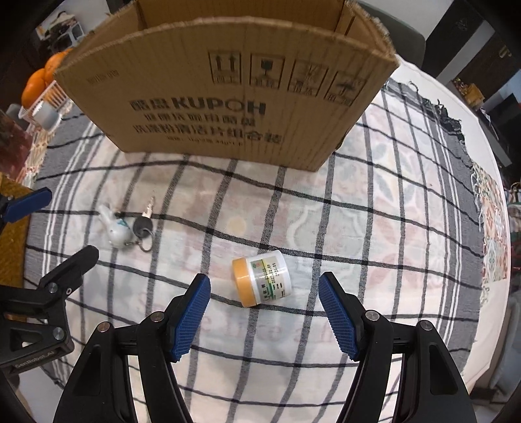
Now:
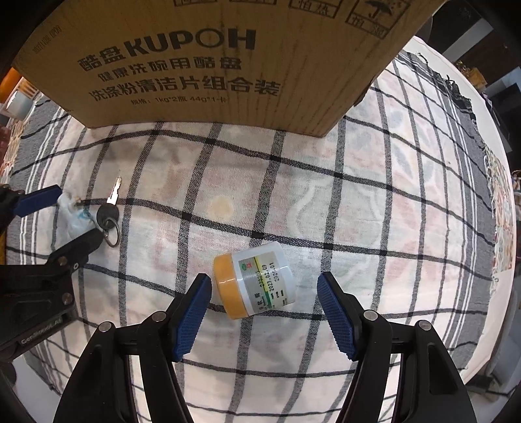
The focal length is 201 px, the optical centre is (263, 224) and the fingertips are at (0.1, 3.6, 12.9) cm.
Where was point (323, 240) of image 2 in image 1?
[314, 252]
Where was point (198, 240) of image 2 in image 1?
[218, 249]
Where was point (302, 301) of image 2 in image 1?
[298, 299]
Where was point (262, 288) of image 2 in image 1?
[267, 281]
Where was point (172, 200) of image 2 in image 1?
[198, 218]
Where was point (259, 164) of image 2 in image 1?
[266, 193]
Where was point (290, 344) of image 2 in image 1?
[288, 335]
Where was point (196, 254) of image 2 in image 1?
[216, 260]
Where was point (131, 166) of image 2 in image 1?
[164, 188]
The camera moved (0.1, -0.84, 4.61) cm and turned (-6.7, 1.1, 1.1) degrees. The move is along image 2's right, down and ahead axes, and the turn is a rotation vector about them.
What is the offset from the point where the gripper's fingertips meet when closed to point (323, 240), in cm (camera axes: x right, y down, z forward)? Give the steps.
Same point in image 1: (314, 252)
Lens distortion: too large to triangulate
Depth ≈ 14.4 cm
Right of the camera = (x − centre x) × depth ÷ focal length = (323 − 263) × 14.4 ÷ 201 = 4.3 cm
Down from the camera = (y − centre y) × depth ÷ focal length = (240 − 224) × 14.4 ÷ 201 = 1.1 cm
From the fingertips = (right, down, depth) − fingertips = (4.3, 1.1, 14.4) − (0.1, 3.6, 12.9) = (4.2, -2.5, 1.5) cm
Between the fingers? no
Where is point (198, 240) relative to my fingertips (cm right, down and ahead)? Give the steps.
Same point in image 1: (218, 249)
Lens distortion: small
Without the rotation = (218, 249) rotated by (6.7, -1.1, -1.1) degrees = (215, 226)
Disparity in x = 215 − 198 = 17 px
Pixels from centre = 215 − 263 = -48 px
Depth = (focal length × move right − pixels from centre × move ahead) ÷ disparity = (201 × 0.1 − (-48) × 4.61) ÷ 17 = (20.1 − (-221.28)) ÷ 17 = 241.38 ÷ 17 = 14.2 cm
Right of the camera ≈ -4.8 cm
Down from the camera ≈ 1.2 cm
From the fingertips = (right, down, depth) − fingertips = (-4.8, 1.2, 14.2) − (0.1, 3.6, 12.9) = (-4.9, -2.4, 1.3) cm
Between the fingers? no
